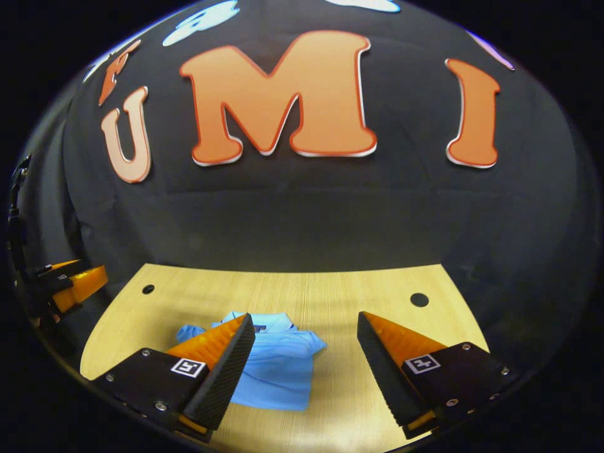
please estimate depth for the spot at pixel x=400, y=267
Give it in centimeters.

about 54.9 centimeters

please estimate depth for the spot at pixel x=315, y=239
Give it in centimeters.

about 49.5 centimeters

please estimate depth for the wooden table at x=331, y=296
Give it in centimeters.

about 49.2 centimeters

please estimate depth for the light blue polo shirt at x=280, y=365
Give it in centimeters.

about 30.0 centimeters

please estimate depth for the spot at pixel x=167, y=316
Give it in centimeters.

about 41.2 centimeters

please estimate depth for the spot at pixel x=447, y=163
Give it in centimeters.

about 32.4 centimeters

